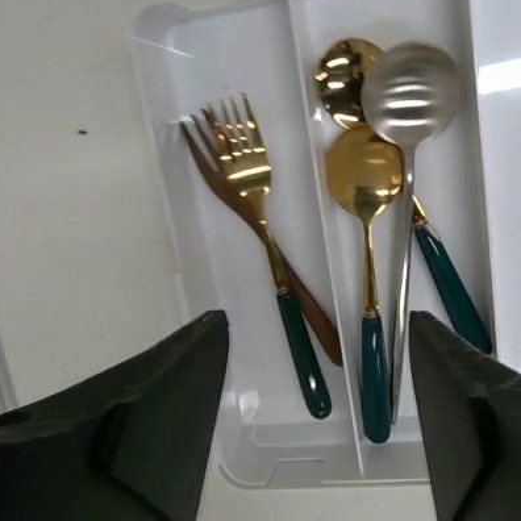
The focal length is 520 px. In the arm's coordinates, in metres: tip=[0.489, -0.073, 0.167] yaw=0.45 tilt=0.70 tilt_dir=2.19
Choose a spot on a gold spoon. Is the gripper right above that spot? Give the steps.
Gold spoon: at (362, 162)
Where the gripper would land: (361, 242)
Offset right in the image ~ 0.001 m
Offset up in the image ~ 0.044 m
Image right, in the arm's axes = (cos(yaw), sin(yaw)) = (cos(0.45), sin(0.45)) = (0.900, 0.435)
Image up, in the arm's axes = (-sin(yaw), cos(yaw)) = (-0.435, 0.900)
Move = offset right * image right + offset up * image up = 0.001 * (0.900, 0.435) + 0.044 * (-0.435, 0.900) = (-0.018, 0.040) m
Target = tip + move = (0.489, -0.073) + (-0.018, 0.040) = (0.471, -0.033) m
Length of the move = sqrt((-0.018)**2 + 0.040**2) = 0.044 m
Lined up (within 0.02 m)? 0.044 >= 0.02, so no
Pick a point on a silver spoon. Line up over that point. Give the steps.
Silver spoon: at (412, 86)
Where the gripper would land: (361, 242)
Offset right in the image ~ 0.027 m
Offset up in the image ~ 0.078 m
Image right, in the arm's axes = (cos(yaw), sin(yaw)) = (cos(0.45), sin(0.45)) = (0.900, 0.435)
Image up, in the arm's axes = (-sin(yaw), cos(yaw)) = (-0.435, 0.900)
Move = offset right * image right + offset up * image up = 0.027 * (0.900, 0.435) + 0.078 * (-0.435, 0.900) = (-0.010, 0.082) m
Target = tip + move = (0.489, -0.073) + (-0.010, 0.082) = (0.479, 0.009) m
Length of the move = sqrt((-0.010)**2 + 0.082**2) = 0.083 m
Lined up before the move (within 0.02 m)? 0.083 >= 0.02, so no
